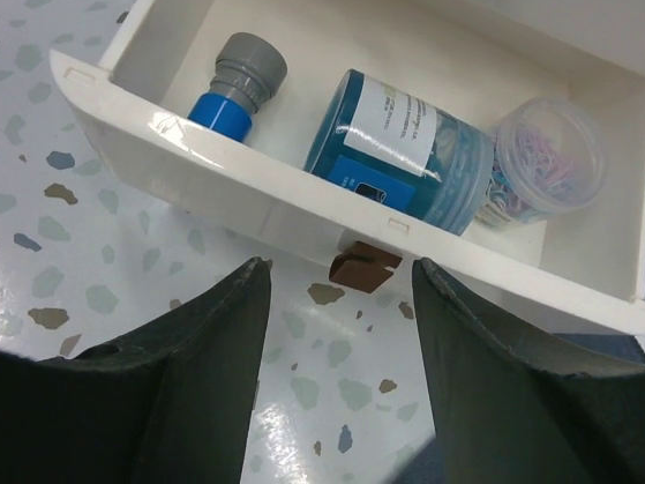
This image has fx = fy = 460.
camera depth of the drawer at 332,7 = 23.0 cm
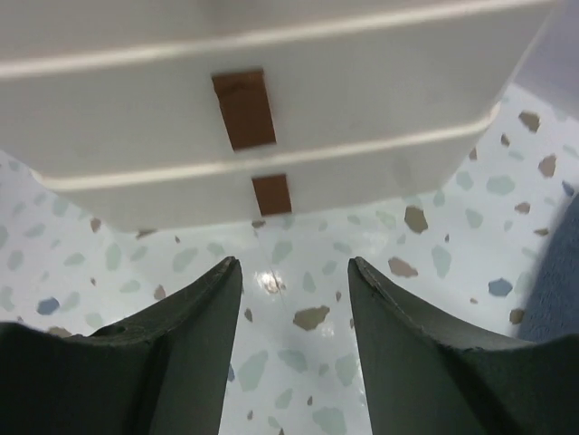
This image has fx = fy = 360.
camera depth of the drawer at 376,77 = 15.2 cm
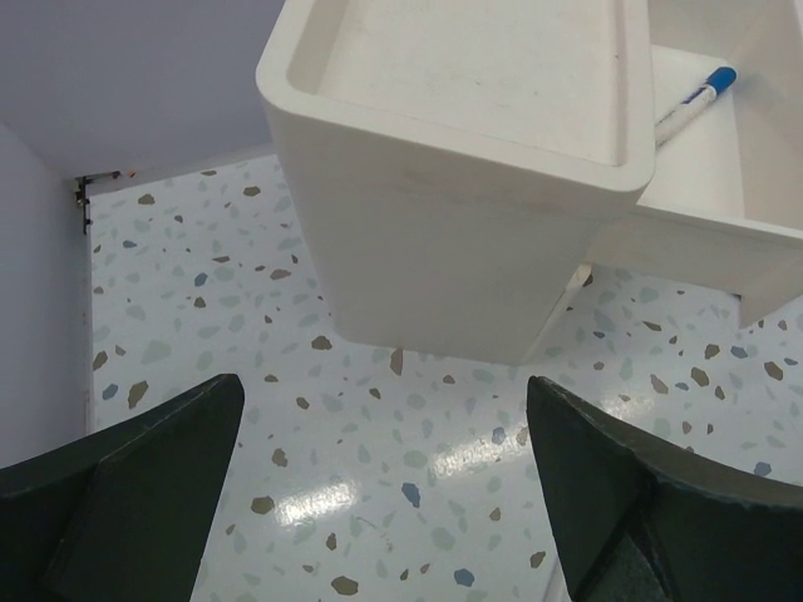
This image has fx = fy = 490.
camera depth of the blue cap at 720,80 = 38.7 cm
